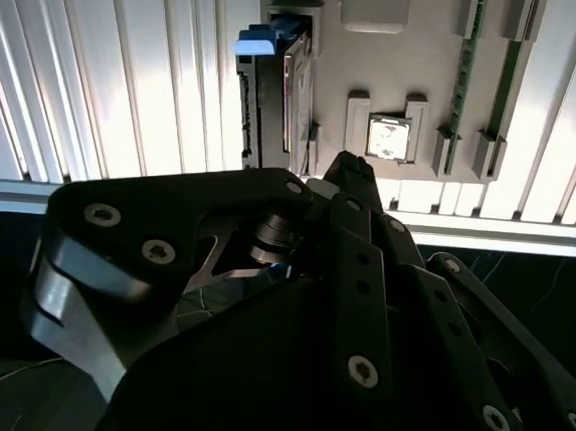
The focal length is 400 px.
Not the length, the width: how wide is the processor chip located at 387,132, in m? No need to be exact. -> Around 0.03 meters.
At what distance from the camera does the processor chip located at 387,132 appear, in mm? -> Around 330 millimeters.
